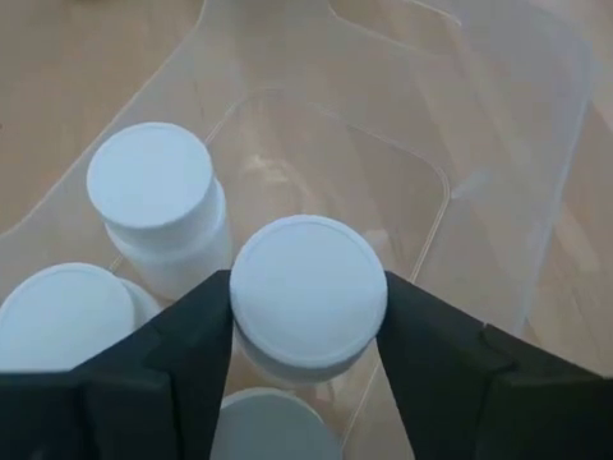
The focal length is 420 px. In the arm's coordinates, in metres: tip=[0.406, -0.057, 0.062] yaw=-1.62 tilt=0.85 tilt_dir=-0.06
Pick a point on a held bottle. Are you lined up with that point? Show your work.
Held bottle: at (307, 298)
Going straight down, the gripper lands at: (305, 300)
Gap right in the image ≈ -0.002 m
Gap up in the image ≈ -0.004 m
Image right, in the arm's axes = (cos(yaw), sin(yaw)) = (cos(-1.62), sin(-1.62)) = (-0.049, -0.999)
Image up, in the arm's axes = (-sin(yaw), cos(yaw)) = (0.999, -0.049)
Move = gap right × image right + gap up × image up = -0.002 × (-0.049, -0.999) + (-0.004) × (0.999, -0.049) = (-0.004, 0.002) m
Goal = tip + move = (0.406, -0.057) + (-0.004, 0.002) = (0.402, -0.055) m
Length of the move = √((-0.004)² + 0.002²) = 0.004 m
Lined up (within 0.02 m)? 0.004 < 0.02, so yes
